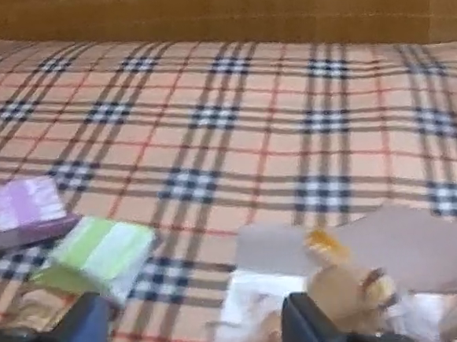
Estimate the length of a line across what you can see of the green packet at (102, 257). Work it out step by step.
Physical span ~ 5.6 cm
Endpoints: (56, 246), (142, 268)
Span in the image = sqrt((142 - 56)**2 + (268 - 246)**2) = 89 px
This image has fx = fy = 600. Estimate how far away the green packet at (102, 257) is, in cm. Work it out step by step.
Depth = focal length * physical span / span in the image = 600 * 5.6 / 89 = 37.8 cm
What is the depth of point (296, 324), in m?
0.115
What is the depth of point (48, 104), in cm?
58.9
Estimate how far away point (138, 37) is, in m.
0.875
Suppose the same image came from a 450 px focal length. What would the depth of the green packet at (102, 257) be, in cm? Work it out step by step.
Depth = focal length * physical span / span in the image = 450 * 5.6 / 89 = 28.3 cm
